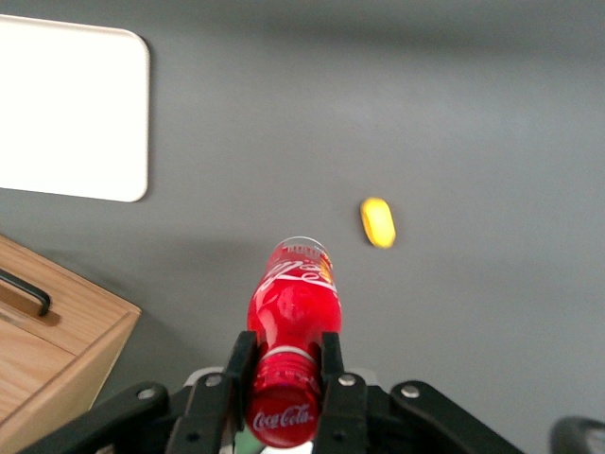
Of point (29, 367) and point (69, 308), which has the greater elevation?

Point (29, 367).

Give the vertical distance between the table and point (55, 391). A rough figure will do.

About 227 mm.

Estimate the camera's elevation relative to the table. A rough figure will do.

About 614 mm.

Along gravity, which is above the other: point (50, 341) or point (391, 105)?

Point (50, 341).

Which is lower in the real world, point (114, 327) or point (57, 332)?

Point (114, 327).

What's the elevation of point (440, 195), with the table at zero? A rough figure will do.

About 0 mm.

